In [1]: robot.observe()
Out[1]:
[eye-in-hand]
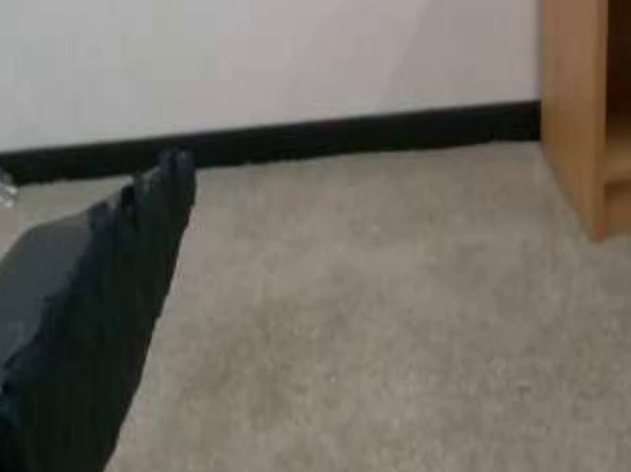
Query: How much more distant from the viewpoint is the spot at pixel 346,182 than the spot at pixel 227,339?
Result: 28.8 cm
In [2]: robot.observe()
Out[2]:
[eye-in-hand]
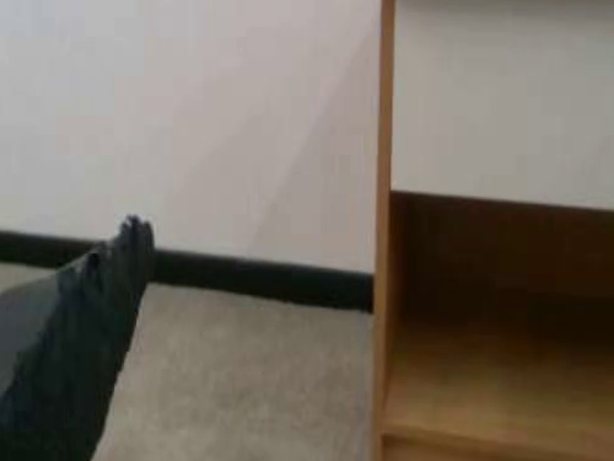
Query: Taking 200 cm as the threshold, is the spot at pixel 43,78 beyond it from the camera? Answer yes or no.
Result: no
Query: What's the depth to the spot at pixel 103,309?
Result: 10.8 cm
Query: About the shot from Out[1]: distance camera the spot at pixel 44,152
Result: 116.3 cm
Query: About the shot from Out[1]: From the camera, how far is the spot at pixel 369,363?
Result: 65.7 cm
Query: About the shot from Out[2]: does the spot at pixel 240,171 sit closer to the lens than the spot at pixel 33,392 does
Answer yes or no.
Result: no
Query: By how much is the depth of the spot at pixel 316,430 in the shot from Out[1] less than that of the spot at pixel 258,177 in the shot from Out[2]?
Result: 36.2 cm
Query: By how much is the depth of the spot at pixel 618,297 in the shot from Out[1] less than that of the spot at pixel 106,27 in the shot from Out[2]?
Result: 27.6 cm
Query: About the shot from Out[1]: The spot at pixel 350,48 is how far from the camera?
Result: 105.0 cm
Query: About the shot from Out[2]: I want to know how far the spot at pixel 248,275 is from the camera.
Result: 101.0 cm
